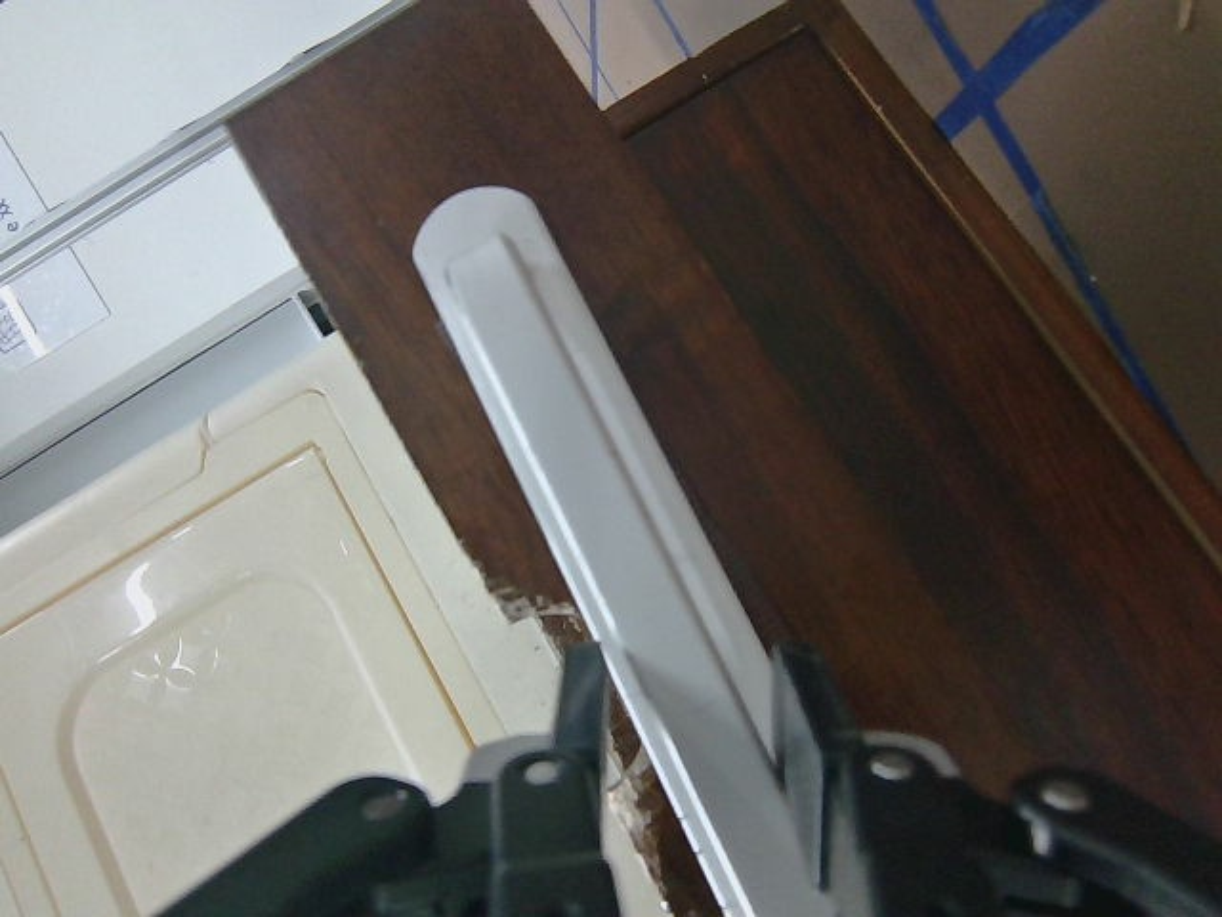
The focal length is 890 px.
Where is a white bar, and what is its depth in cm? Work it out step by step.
Location: (642, 572)
Edges: (572, 589), (700, 528)
Size in pixels = sqrt((700 - 572)^2 + (589 - 528)^2) = 142 px
Physical size: about 2.4 cm
Distance from the camera = focal length * physical size / size in pixels = 890 * 2.4 / 142 = 15.0 cm
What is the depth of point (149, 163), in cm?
89.1
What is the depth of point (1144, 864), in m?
0.090
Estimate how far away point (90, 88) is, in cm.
187.0
